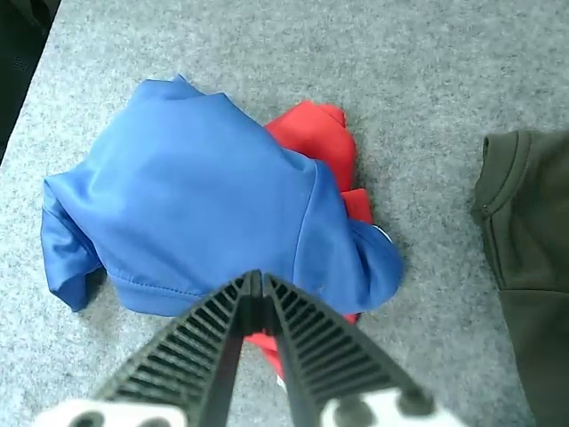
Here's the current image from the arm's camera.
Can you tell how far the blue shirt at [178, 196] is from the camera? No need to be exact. 26 cm
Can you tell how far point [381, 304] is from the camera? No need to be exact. 27 cm
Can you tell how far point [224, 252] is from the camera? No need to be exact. 26 cm
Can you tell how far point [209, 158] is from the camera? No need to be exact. 26 cm
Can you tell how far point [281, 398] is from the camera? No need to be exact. 30 cm
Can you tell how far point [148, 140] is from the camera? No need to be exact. 28 cm
